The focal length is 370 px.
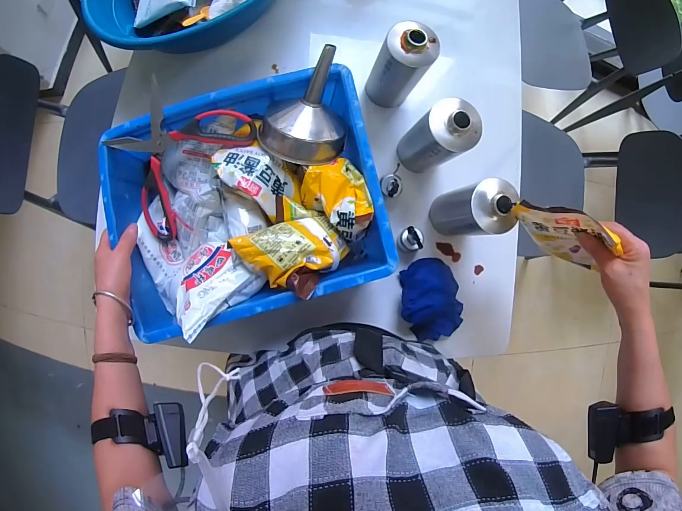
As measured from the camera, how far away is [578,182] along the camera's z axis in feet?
2.90

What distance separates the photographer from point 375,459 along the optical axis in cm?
18.3

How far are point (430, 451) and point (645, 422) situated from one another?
0.26m

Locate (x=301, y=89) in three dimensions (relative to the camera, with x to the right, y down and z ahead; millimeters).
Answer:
(-56, -200, 414)

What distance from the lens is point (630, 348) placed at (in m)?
0.28

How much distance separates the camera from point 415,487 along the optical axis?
182 millimetres

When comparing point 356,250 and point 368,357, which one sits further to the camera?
point 356,250

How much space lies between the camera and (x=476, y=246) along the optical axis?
0.56m

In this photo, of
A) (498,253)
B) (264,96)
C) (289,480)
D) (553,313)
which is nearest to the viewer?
(289,480)

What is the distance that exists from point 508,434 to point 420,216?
0.39 m

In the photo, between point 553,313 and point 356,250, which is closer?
point 356,250

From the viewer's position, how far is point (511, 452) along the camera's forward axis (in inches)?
7.10

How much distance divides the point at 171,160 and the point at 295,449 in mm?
400

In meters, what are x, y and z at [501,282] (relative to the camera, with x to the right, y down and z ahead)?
(0.261, 0.046, 0.559)

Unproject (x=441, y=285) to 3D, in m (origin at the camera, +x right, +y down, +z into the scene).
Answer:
(0.141, 0.043, 0.501)

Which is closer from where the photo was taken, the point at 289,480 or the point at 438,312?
the point at 289,480

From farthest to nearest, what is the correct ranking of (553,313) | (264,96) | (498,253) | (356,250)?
(553,313) > (498,253) > (356,250) > (264,96)

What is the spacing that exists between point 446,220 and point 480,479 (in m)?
0.43

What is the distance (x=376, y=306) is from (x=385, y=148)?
0.24m

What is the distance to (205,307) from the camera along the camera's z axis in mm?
387

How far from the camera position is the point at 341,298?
1.726ft

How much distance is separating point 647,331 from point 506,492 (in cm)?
25.4

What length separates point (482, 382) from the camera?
1.68 meters
